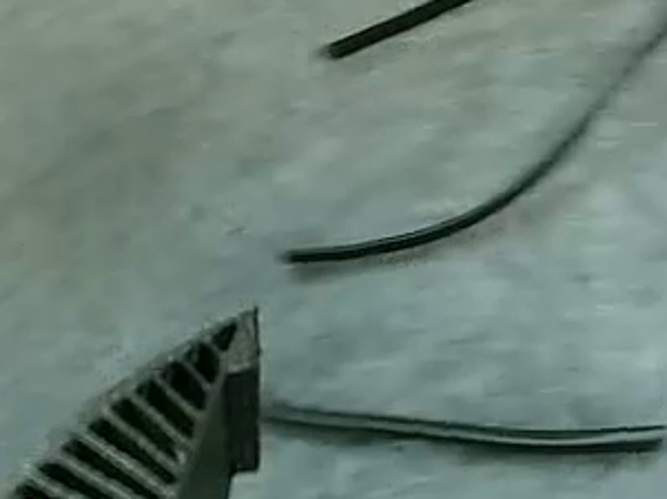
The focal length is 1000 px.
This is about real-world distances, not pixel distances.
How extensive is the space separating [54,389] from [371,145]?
9.9cm

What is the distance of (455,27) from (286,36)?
4.7 centimetres

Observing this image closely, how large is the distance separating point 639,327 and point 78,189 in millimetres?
149

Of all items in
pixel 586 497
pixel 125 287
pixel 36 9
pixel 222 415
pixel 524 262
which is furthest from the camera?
pixel 36 9

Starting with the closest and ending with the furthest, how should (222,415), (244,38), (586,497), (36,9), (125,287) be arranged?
(222,415) → (586,497) → (125,287) → (244,38) → (36,9)

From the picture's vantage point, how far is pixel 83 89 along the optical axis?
0.29m

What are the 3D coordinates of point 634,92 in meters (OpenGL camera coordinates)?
(0.072, 0.038, -0.241)

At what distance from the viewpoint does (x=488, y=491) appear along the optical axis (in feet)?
0.69

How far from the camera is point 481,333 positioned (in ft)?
0.74

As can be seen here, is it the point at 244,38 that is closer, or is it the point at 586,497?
the point at 586,497

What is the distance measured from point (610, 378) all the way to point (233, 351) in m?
0.12

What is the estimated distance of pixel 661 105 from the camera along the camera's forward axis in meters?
0.24

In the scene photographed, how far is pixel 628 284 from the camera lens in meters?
0.22

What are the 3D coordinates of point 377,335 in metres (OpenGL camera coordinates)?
(0.010, -0.020, -0.231)

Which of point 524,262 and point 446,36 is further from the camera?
point 446,36

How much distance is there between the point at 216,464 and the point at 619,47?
173 millimetres

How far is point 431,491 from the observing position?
0.700ft

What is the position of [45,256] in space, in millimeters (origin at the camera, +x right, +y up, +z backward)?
(-77, -2, -265)

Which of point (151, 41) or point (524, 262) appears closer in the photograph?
point (524, 262)

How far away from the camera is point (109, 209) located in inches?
10.48

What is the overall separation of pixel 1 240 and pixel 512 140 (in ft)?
0.46

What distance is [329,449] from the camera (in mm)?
223

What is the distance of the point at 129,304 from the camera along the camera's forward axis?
25.2 cm
